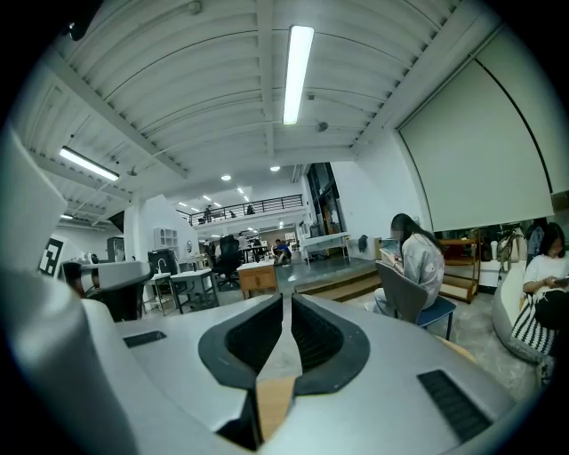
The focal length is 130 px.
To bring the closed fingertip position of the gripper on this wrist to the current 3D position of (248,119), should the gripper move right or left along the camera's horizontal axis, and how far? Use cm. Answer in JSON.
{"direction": "left", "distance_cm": 54.6}

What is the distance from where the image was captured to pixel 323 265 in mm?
3266

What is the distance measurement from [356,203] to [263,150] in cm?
253.6

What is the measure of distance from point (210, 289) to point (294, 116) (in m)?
3.054

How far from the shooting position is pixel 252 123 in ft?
5.567

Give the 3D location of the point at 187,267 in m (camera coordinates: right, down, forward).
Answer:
(-3.532, 1.426, 4.031)

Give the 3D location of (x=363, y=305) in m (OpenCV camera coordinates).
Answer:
(1.047, 1.052, 1.523)

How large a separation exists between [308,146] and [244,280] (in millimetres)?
2859

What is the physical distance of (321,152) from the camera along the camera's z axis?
8.668ft

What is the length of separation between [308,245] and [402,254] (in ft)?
8.248

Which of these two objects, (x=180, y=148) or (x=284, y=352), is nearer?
(x=284, y=352)

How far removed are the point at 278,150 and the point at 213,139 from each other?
4.183 feet

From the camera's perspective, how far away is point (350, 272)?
7.783 ft

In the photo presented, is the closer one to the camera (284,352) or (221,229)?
(284,352)

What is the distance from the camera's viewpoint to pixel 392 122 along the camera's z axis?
58.78 inches

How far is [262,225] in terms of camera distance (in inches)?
218.89

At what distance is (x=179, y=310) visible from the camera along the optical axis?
203.9cm

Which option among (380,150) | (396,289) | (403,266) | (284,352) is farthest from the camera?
(380,150)

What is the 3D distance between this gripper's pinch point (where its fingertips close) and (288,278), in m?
2.828

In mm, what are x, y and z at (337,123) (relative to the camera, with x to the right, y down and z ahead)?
(904, -1840, 1924)

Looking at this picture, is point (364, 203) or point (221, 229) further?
point (221, 229)

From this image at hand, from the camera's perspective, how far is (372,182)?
240.8 centimetres

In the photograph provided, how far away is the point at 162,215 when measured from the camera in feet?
11.981

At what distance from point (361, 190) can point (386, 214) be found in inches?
35.31

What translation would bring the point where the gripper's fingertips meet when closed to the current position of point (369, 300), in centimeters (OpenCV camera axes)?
(118.7, 98.1, 147.4)

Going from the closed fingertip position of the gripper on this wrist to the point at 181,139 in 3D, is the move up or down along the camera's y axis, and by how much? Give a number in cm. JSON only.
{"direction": "up", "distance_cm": 146.0}

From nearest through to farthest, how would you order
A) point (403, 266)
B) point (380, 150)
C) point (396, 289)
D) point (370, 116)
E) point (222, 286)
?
point (396, 289)
point (403, 266)
point (370, 116)
point (380, 150)
point (222, 286)
